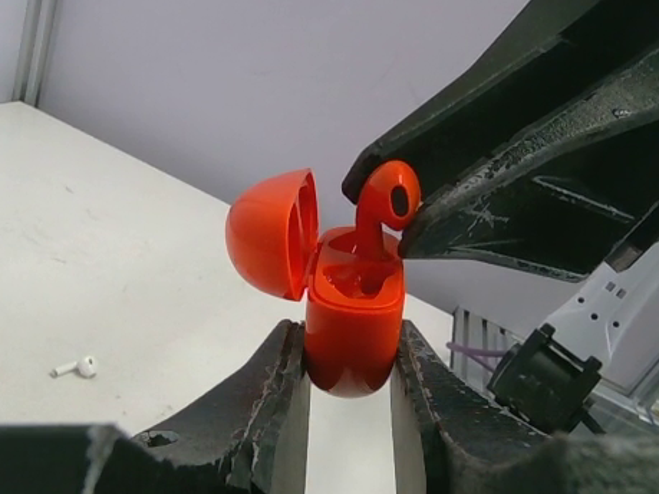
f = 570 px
**What is the distance between the camera and the surface at (658, 13)?**
0.14 m.

**What is the distance between the camera and the surface at (25, 339)?**
0.45 m.

**What is the distance between the camera and the surface at (22, 32)?**
0.81 m.

